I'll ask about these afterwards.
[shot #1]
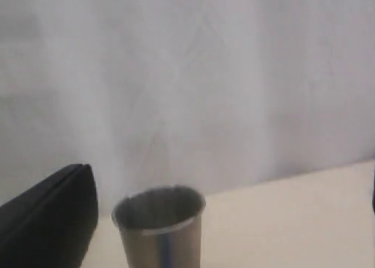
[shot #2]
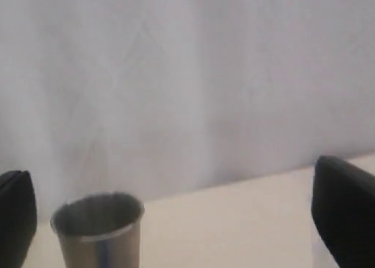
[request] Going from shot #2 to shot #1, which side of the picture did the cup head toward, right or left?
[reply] right
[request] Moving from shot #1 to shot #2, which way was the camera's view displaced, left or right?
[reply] right
